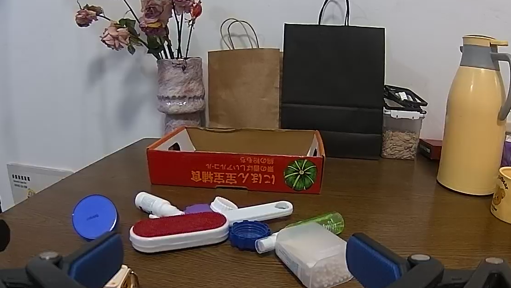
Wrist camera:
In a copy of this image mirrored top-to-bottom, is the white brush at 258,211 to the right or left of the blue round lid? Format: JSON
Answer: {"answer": "right"}
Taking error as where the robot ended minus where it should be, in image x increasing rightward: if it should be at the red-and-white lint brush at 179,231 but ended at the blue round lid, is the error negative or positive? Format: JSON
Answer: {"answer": "negative"}
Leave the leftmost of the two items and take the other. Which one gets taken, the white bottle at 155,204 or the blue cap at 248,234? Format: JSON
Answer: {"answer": "the blue cap"}
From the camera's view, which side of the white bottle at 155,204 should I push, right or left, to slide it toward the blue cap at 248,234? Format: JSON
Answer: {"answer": "left"}
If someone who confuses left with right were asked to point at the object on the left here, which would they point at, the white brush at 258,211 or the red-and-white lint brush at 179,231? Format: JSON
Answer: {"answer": "the white brush"}
